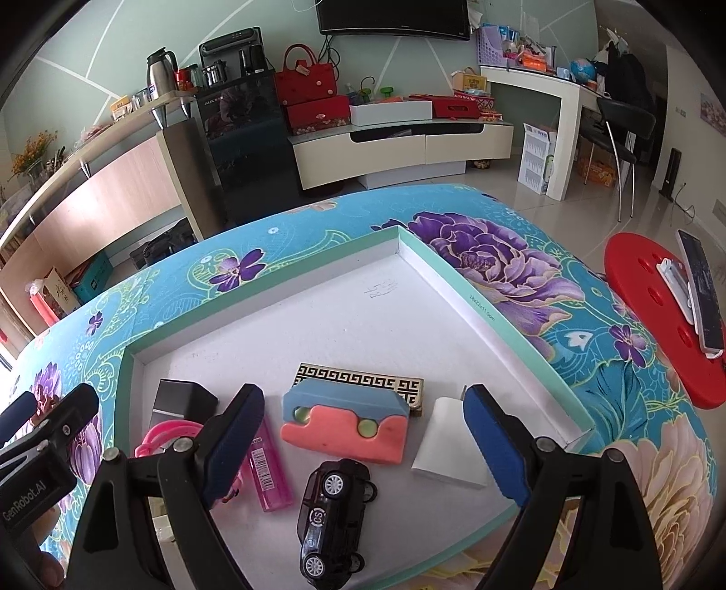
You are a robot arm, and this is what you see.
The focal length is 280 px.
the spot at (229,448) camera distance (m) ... 0.075
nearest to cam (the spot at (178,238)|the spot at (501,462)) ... spot at (501,462)
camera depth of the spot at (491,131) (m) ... 1.229
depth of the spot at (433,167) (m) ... 1.349
